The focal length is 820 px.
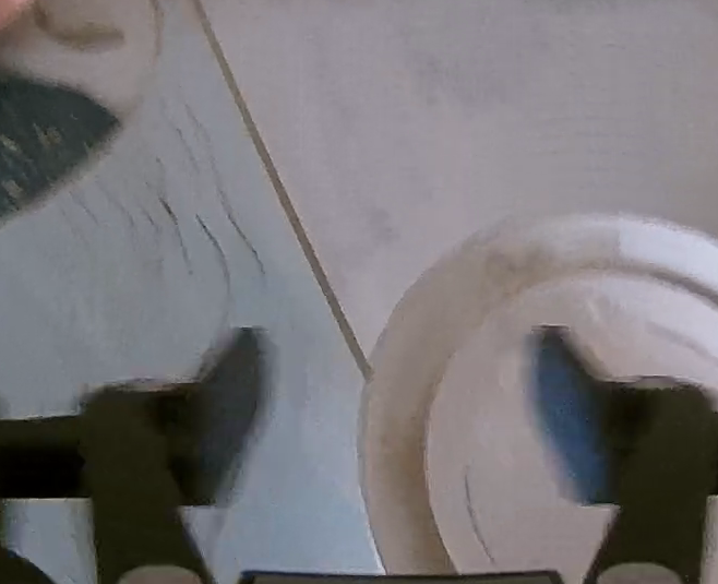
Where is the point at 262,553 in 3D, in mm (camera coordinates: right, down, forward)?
(-32, 88, 261)

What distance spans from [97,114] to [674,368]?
26.5 centimetres

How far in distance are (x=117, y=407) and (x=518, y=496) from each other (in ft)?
0.66

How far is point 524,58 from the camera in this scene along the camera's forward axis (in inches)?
15.83

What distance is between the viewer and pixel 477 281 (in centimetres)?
29.1

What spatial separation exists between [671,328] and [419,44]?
0.19 meters

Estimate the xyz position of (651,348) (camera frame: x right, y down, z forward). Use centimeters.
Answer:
(11.4, 2.5, 30.6)

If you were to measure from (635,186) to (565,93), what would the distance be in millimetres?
62

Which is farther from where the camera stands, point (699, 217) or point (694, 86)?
point (694, 86)

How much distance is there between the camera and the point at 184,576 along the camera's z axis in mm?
66

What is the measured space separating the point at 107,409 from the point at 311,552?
18.5cm

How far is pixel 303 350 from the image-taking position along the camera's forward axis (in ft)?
0.99

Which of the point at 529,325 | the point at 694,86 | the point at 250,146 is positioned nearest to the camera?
the point at 529,325

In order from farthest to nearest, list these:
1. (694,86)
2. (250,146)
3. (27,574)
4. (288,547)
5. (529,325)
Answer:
(694,86), (250,146), (529,325), (288,547), (27,574)

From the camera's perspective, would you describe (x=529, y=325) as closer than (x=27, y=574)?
No

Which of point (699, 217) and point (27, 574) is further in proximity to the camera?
point (699, 217)

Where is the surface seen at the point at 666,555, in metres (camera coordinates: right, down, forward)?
(0.027, 0.024, 0.067)

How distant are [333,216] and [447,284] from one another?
0.07 m

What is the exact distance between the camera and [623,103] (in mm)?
397

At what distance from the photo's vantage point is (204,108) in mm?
353

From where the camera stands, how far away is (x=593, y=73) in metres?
0.41

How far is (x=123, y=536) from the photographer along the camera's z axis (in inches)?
2.82

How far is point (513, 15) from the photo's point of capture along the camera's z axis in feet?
1.38
